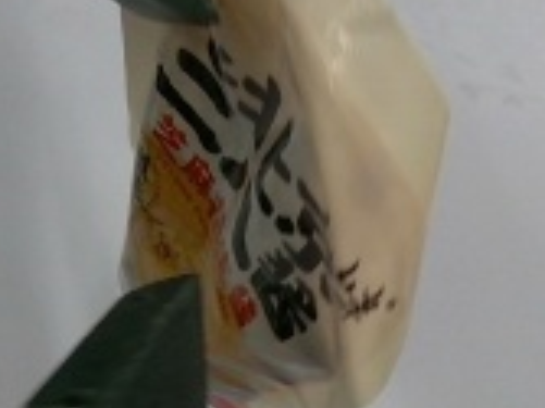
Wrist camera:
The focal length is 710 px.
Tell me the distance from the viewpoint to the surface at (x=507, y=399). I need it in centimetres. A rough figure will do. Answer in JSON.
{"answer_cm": 27}
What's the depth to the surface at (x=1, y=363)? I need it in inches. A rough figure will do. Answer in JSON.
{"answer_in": 10}
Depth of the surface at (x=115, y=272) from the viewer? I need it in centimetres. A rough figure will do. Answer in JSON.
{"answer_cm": 29}
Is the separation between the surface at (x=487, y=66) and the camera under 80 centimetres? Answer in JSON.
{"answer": true}
